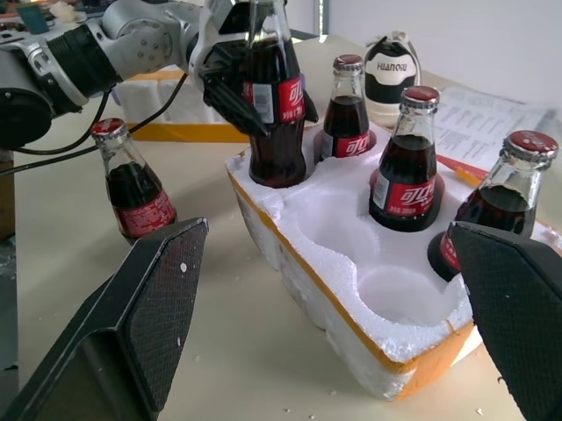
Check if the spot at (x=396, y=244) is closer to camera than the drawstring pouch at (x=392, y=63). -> Yes.
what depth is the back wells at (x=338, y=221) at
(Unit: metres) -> Relative to the camera, the back wells at (x=338, y=221) sits at a depth of 0.309m.
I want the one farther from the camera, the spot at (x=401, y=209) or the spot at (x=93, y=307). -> Comparing the spot at (x=401, y=209) with the spot at (x=93, y=307), the object at greater depth is the spot at (x=401, y=209).
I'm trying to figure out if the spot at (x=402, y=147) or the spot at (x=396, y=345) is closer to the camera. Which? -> Between the spot at (x=402, y=147) and the spot at (x=396, y=345), the one closer to the camera is the spot at (x=396, y=345).
